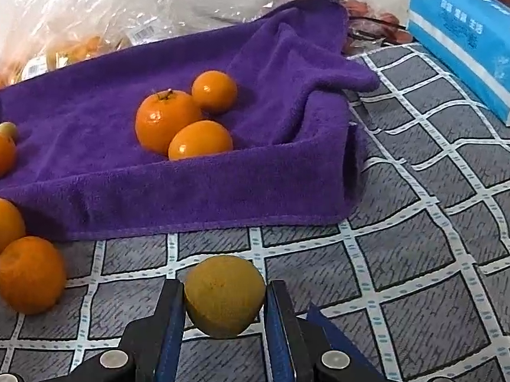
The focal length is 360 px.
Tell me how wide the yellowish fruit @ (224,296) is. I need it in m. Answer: Around 0.024 m
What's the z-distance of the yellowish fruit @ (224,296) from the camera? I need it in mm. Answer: Around 105 mm
